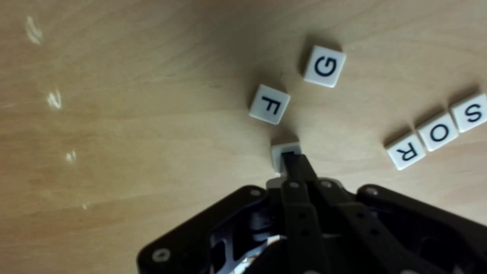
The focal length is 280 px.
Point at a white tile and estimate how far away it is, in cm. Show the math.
Location: (327, 59)
Edges: (319, 84), (330, 49)
Size in pixels = √((330 - 319)² + (84 - 49)²) = 37 px
Physical size ≈ 1.9 cm
Depth = focal length × physical size / size in pixels = 280 × 1.9 / 37 = 14.4 cm
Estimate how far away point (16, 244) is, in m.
0.196
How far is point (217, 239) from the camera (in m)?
0.097
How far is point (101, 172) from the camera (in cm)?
17.5
